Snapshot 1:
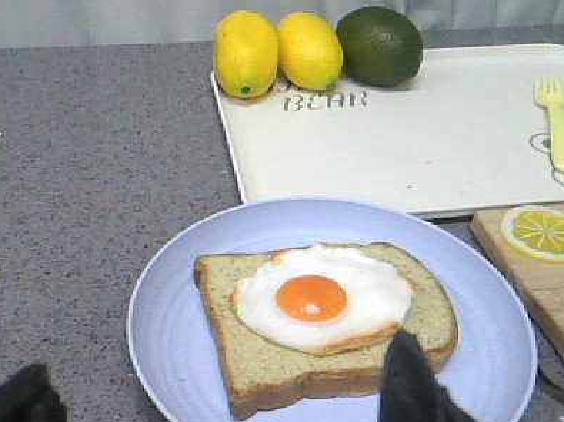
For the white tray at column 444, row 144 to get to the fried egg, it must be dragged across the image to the left.
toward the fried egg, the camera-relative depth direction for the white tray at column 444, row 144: closer
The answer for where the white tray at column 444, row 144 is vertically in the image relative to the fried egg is up.
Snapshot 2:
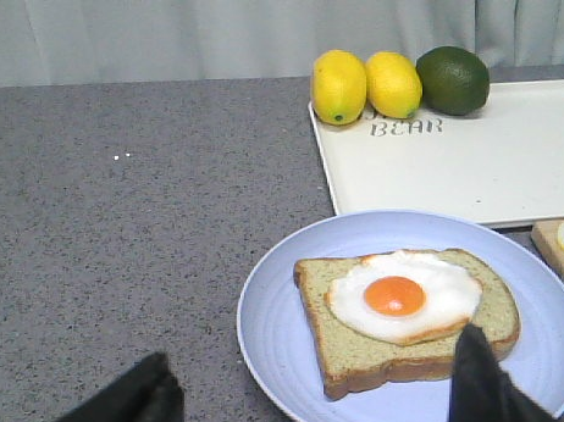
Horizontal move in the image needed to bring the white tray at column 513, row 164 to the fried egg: left.
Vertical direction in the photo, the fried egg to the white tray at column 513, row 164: up.
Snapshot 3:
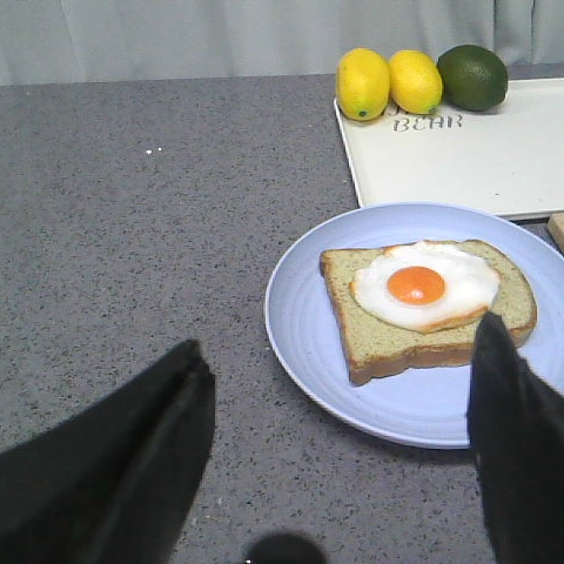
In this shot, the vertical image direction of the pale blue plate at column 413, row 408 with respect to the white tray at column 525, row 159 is down.
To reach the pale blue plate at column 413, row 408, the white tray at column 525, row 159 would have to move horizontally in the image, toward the left.
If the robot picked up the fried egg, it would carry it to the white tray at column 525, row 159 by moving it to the right in the frame.
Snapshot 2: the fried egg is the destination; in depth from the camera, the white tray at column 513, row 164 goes closer
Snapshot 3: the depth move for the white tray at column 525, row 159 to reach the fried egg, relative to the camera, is closer
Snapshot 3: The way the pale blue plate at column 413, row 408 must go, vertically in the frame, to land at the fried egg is up.
